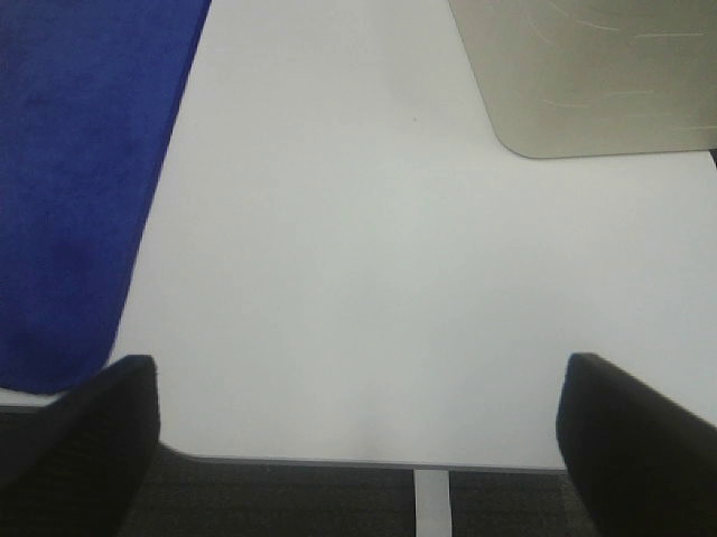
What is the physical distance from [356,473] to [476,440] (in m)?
0.075

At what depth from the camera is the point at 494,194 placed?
17.25 inches

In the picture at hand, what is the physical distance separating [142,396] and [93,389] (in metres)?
0.014

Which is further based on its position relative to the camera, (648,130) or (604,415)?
(648,130)

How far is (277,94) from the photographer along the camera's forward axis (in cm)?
47.4

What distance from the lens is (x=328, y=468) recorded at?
0.332m

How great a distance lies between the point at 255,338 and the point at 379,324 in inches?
3.19

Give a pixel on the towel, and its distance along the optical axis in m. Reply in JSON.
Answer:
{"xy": [78, 179], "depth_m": 0.404}

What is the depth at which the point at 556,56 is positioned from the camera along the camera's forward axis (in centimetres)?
37.4

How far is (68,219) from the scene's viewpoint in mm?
387

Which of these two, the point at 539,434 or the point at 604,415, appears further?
the point at 539,434

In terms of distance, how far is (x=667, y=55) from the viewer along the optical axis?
0.368 metres

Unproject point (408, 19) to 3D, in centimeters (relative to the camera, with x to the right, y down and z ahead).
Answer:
(4.7, -21.9, 53.7)

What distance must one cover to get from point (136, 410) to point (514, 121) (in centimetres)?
39.5

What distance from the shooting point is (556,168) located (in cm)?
45.7

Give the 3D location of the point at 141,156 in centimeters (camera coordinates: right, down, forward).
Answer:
(-16.2, -7.0, 42.1)

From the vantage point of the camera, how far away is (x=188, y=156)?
43.3 cm
